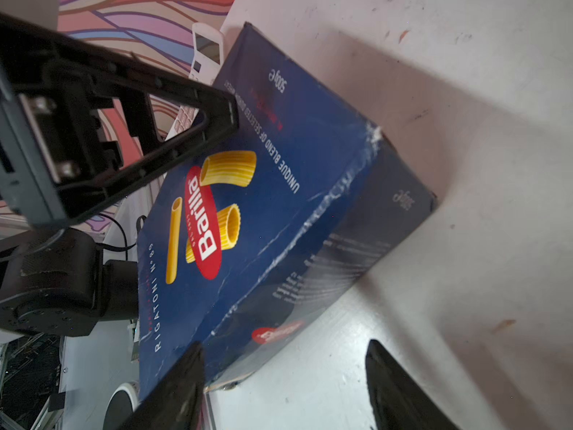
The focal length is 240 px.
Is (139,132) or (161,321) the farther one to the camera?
(139,132)

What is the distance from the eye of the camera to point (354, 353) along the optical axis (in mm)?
141

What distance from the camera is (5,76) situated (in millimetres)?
72

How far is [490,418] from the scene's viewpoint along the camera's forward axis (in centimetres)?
10.1

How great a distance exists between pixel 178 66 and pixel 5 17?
0.424 m

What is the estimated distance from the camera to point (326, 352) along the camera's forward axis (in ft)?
0.500

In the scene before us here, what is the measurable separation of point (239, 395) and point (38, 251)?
0.212 meters

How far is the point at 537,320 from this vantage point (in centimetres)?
9.8

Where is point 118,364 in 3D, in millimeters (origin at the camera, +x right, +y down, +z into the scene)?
(-254, 212, 362)

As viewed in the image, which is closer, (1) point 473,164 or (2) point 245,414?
(1) point 473,164

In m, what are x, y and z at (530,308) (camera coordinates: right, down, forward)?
(0.097, 0.035, 0.100)

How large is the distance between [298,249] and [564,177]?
0.364 ft

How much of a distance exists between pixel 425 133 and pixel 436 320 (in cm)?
9.3

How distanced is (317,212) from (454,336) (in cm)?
8.9

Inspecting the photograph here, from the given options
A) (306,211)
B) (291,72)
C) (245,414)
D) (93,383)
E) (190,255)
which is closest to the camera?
(306,211)

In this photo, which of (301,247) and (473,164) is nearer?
(301,247)

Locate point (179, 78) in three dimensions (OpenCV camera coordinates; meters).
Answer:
(-0.043, -0.051, 0.097)

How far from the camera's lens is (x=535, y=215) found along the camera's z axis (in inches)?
4.10

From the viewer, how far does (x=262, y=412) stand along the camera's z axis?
175 mm

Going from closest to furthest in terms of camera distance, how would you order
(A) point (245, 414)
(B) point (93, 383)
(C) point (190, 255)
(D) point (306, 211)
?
(D) point (306, 211) → (C) point (190, 255) → (A) point (245, 414) → (B) point (93, 383)

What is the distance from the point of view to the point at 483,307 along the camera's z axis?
0.358 ft

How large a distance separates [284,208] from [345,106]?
4.2 cm

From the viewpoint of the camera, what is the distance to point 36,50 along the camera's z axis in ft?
0.250
